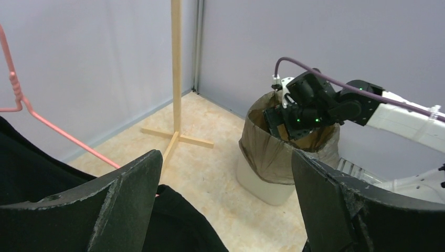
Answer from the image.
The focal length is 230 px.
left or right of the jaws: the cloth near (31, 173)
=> left
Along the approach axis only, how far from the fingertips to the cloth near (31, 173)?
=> approx. 4.6 centimetres
